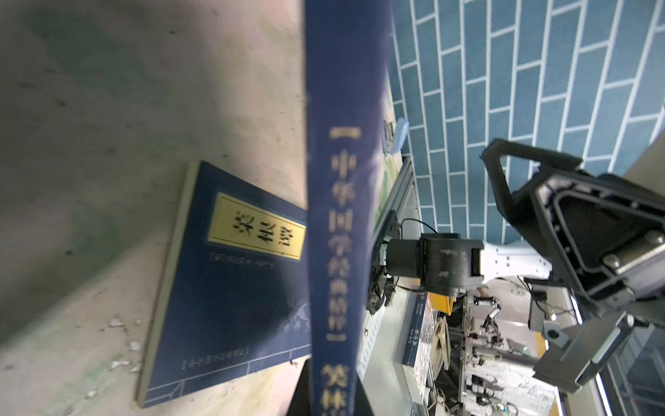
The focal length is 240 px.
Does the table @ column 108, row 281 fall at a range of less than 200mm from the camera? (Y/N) Y.
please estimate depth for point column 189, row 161 ~16cm.
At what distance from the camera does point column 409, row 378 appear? ~56cm.
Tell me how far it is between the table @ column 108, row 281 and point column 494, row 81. ~64cm.
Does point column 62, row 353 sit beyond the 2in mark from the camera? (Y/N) Y.
